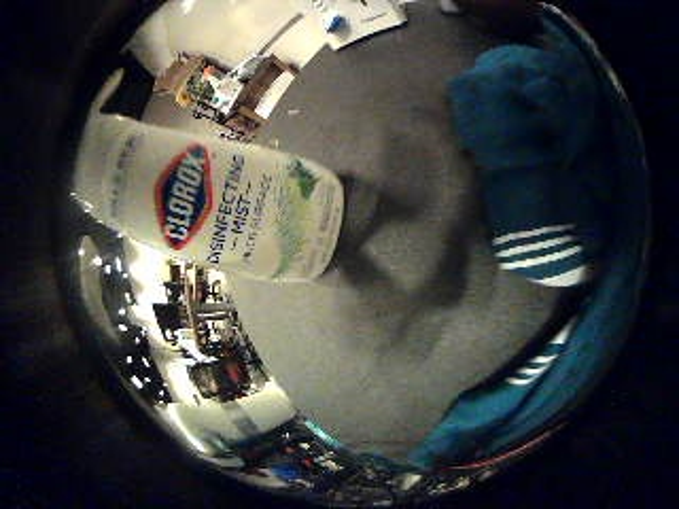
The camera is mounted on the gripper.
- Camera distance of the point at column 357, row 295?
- 118 millimetres
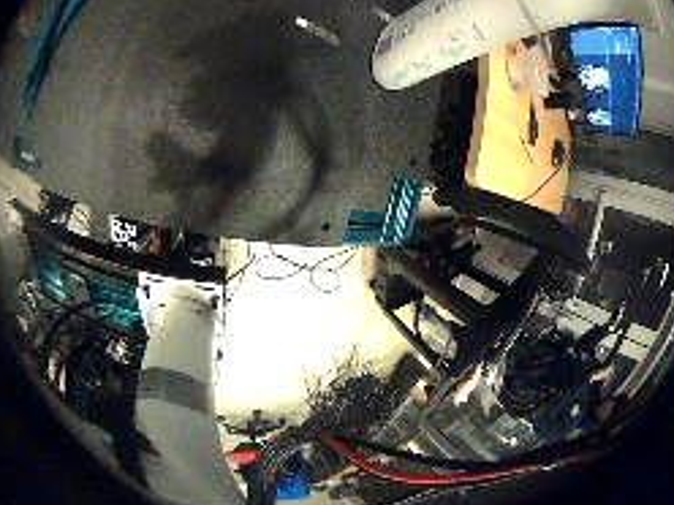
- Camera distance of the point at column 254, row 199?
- 180 millimetres
